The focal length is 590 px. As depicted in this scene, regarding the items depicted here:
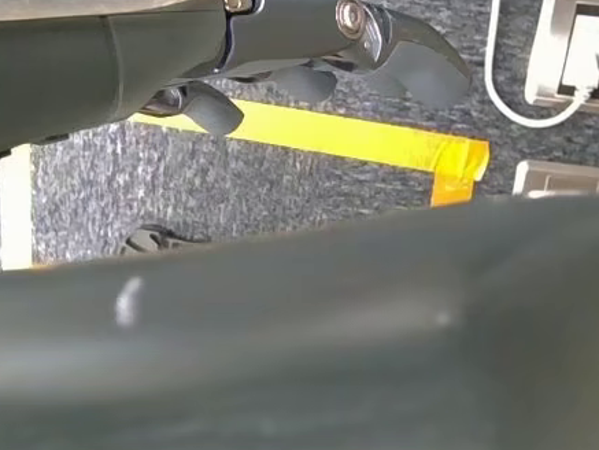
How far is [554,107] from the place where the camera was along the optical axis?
0.597 meters

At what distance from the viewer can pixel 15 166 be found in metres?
0.720

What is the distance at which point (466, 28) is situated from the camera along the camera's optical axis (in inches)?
23.19

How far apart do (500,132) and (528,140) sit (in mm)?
29

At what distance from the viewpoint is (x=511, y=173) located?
0.620m

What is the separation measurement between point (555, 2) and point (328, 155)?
0.271m

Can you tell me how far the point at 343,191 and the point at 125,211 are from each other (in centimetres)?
26.1

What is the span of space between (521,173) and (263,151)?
278 mm

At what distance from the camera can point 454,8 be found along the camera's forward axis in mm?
586

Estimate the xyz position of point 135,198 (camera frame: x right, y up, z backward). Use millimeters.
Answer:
(-194, 31, -702)

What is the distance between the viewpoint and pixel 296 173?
2.189ft

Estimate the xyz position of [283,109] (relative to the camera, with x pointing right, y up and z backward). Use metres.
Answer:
(-0.018, 0.126, -0.646)

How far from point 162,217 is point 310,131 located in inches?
8.08

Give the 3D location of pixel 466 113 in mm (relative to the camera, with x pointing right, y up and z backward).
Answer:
(173, 115, -611)

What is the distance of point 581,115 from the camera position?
0.596 meters

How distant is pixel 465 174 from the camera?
2.060 ft

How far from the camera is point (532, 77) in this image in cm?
59.1

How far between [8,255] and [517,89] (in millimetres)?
634
